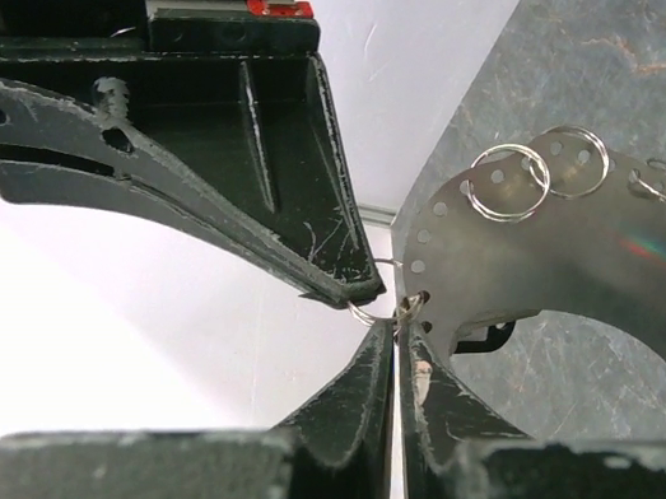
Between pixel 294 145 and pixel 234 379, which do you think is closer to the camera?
pixel 294 145

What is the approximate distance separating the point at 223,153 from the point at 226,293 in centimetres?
79.1

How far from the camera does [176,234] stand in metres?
0.98

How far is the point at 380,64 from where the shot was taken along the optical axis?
0.86 meters

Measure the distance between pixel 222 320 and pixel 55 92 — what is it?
77.7 centimetres

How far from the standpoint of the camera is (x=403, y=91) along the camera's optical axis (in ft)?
2.95

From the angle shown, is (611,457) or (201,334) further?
(201,334)

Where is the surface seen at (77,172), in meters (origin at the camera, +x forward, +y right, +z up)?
(0.175, -0.076, 0.023)

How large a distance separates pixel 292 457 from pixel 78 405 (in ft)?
2.75

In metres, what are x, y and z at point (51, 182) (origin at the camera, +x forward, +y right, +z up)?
(0.181, -0.085, 0.020)

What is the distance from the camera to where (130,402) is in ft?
2.61

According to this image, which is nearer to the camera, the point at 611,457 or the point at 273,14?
the point at 611,457

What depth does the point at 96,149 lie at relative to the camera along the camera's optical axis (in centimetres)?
16.4

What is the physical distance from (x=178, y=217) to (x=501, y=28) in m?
0.77

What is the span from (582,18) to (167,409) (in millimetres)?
730

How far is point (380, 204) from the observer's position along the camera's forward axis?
43.70 inches

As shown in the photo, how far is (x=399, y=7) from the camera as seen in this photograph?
787 millimetres

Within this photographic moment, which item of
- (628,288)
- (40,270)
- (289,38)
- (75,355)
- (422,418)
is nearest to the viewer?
(422,418)

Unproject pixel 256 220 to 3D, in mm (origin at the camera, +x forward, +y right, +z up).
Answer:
(158, -21, 8)

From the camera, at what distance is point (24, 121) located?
0.16 meters

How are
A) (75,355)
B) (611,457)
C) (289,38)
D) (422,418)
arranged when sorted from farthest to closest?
1. (75,355)
2. (289,38)
3. (422,418)
4. (611,457)

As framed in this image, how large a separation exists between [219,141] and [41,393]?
73.2 centimetres

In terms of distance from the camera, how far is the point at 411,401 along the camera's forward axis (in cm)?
9.1
